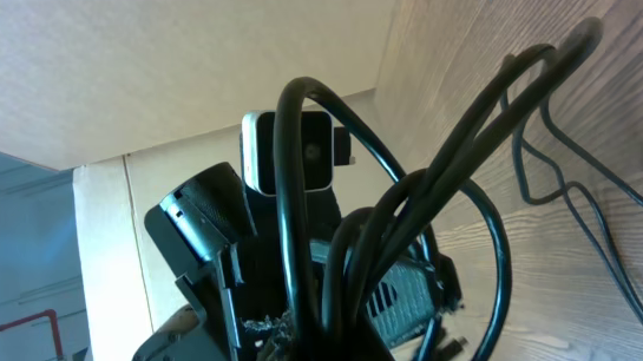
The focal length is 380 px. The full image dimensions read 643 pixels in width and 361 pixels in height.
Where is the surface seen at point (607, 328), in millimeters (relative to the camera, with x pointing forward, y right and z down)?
(352, 276, 143)

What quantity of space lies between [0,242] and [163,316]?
292.2 cm

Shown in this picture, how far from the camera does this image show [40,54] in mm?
517

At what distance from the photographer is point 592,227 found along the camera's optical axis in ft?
1.087

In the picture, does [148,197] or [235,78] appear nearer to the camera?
[235,78]

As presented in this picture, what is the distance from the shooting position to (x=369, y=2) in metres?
0.599

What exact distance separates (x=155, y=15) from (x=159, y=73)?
13.8cm

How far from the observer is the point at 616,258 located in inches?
12.36

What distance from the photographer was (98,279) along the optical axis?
906 millimetres

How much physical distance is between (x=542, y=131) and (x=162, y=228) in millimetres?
345

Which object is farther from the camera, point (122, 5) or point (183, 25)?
point (183, 25)

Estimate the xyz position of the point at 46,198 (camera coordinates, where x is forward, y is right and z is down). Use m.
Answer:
(3.162, -2.214, 0.149)

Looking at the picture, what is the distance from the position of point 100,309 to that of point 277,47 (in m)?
0.717

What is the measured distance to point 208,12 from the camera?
52.6 cm

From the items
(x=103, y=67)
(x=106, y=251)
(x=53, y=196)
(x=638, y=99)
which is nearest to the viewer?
(x=638, y=99)

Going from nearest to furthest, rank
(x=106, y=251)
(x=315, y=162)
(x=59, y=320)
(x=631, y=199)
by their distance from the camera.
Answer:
(x=315, y=162) → (x=631, y=199) → (x=106, y=251) → (x=59, y=320)

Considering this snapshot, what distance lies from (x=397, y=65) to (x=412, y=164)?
21.2 cm

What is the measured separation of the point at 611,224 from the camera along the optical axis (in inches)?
12.16

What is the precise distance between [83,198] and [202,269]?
0.865 meters

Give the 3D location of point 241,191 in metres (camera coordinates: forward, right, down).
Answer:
(0.260, -0.053, 0.008)

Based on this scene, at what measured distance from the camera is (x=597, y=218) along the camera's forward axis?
1.061ft

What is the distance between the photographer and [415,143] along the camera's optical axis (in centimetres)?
74.7
